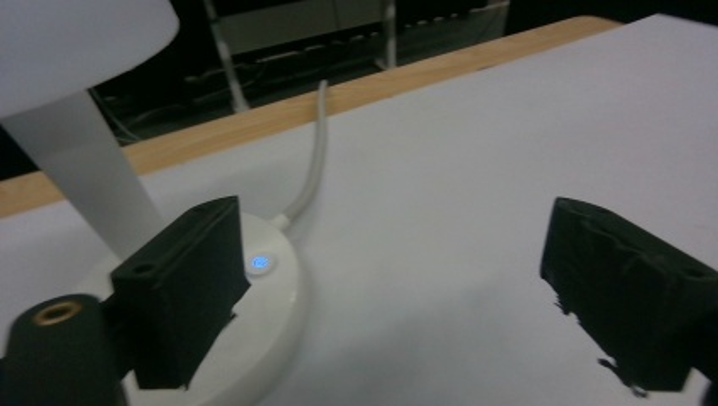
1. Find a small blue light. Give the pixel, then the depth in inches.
column 258, row 261, 7.3 inches
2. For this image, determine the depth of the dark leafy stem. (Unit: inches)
can't see any dark leafy stem
